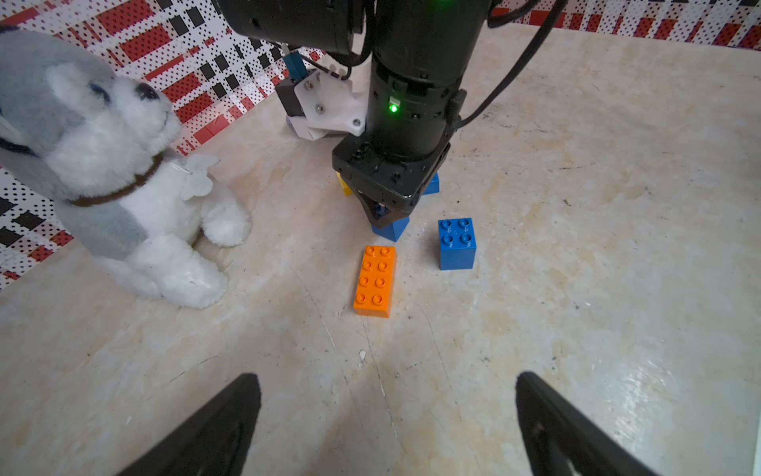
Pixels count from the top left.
The longest side of the small blue brick at [456, 230] is approximately 0.046 m.
The longest side of the thicker orange brick at [379, 261] is approximately 0.065 m.
A gripper closing on the thicker orange brick at [379, 261] needs an opening of about 0.033 m.
Measured from the camera, the small blue brick at [456, 230] is 0.250 m away.
Width-wise, the small blue brick at [456, 230] comes in at 0.032 m.
The 3D distance between the thicker orange brick at [379, 261] and the small blue brick at [456, 230] comes to 0.080 m.
